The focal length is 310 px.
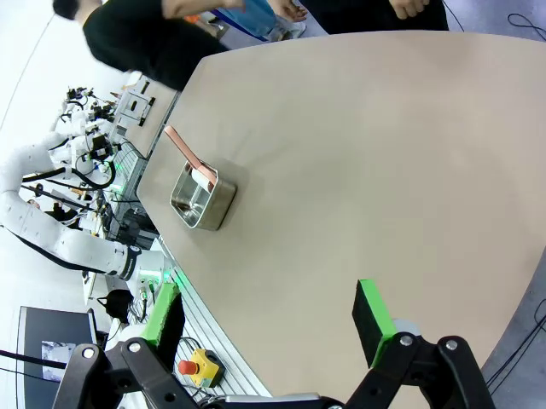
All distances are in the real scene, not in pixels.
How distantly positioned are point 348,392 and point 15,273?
409.9 centimetres

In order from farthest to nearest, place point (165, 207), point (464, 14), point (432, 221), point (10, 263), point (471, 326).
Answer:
1. point (10, 263)
2. point (464, 14)
3. point (165, 207)
4. point (432, 221)
5. point (471, 326)

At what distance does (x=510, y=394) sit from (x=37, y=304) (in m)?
4.042

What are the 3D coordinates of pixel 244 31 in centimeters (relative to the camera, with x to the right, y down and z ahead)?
(-25.8, -158.2, 241.0)

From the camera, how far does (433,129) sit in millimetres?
352

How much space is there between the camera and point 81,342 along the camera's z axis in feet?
3.372

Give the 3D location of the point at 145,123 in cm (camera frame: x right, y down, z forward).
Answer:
(-103.3, -69.9, 228.9)

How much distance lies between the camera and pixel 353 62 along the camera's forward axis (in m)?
0.494

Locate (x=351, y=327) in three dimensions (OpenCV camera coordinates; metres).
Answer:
(0.096, 0.144, 0.354)

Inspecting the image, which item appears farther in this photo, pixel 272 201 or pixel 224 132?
pixel 224 132

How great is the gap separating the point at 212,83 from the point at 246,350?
2.634 feet

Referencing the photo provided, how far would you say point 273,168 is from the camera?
0.561 metres

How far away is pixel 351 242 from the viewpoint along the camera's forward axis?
39.5cm

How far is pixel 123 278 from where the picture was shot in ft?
3.263

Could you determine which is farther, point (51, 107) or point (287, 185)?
point (51, 107)

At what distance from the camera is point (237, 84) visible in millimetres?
790

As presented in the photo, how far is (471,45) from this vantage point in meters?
0.332

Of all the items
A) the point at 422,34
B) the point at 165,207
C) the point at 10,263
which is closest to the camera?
the point at 422,34

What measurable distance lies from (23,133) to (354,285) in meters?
5.469

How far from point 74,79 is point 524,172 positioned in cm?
557.2

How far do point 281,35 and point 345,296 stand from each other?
2.652m

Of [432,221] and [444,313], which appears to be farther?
[432,221]

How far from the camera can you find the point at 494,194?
0.903 feet
